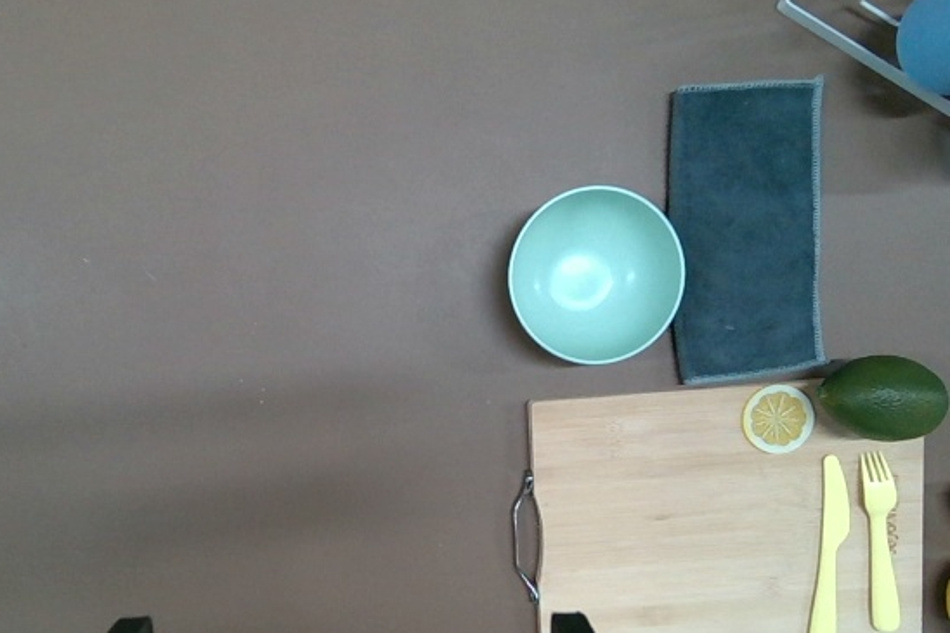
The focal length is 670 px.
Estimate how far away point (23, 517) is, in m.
0.581
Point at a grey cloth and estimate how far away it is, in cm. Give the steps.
Position in the image: (744, 139)
Opposite edges: (743, 83), (748, 378)
Size in the image = sqrt((748 - 743)^2 + (378 - 83)^2) = 295 px
Real size ≈ 23.9 cm
Depth = focal length * real size / size in the image = 670 * 23.9 / 295 = 54.3 cm
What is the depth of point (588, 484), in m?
0.564
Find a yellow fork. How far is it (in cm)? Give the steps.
Position in the image: (878, 486)
Opposite edges: (876, 451), (890, 629)
Size in the image = sqrt((890 - 876)^2 + (629 - 451)^2) = 179 px
Real size ≈ 15.7 cm
Depth = focal length * real size / size in the image = 670 * 15.7 / 179 = 58.8 cm
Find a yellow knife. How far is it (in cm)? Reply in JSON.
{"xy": [836, 498], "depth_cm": 56.2}
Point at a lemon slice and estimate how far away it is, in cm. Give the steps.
Position in the image: (779, 417)
Opposite edges: (742, 419), (813, 419)
Size in the image = 813 - 742 = 71 px
Real size ≈ 5.9 cm
Depth = focal length * real size / size in the image = 670 * 5.9 / 71 = 55.7 cm
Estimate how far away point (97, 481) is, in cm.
57.8
